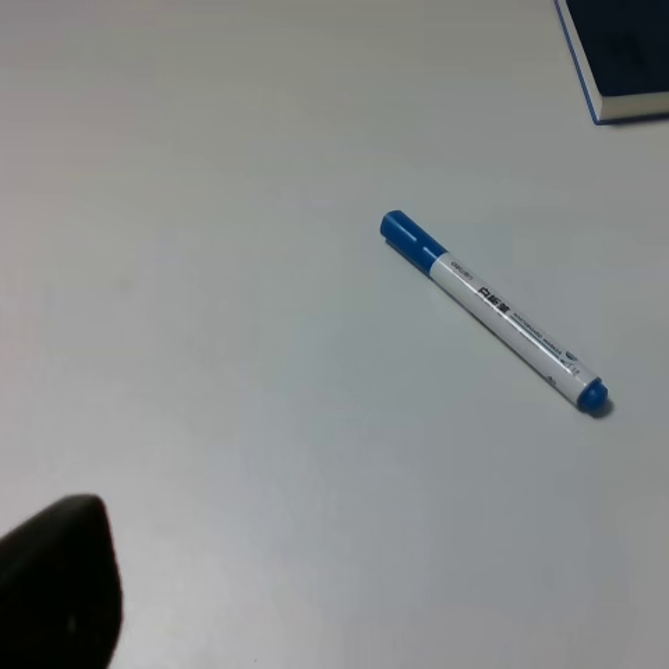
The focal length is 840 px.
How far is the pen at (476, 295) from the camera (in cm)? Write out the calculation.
Actual size ≈ 14.0 cm
Endpoints: (384, 215), (605, 408)
Size in the image = √((605 − 384)² + (408 − 215)²) = 293 px
Depth = focal length × actual size / size in the image = 840 × 14.0 / 293 = 40.1 cm
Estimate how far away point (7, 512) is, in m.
0.343
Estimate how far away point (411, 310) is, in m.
0.400
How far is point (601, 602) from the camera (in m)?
0.329
